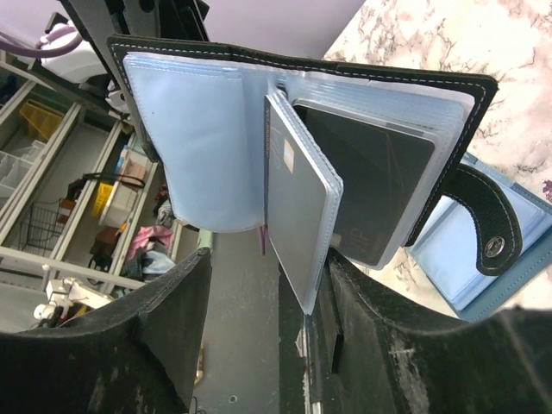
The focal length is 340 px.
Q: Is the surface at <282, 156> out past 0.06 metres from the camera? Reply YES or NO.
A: YES
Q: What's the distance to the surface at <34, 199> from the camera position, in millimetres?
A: 2110 millimetres
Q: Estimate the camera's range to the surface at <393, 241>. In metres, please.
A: 0.151 metres
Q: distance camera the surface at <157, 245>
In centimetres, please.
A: 223.7 centimetres
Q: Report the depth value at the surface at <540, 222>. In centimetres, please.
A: 23.0 centimetres
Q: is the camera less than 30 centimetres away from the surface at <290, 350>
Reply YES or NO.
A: NO
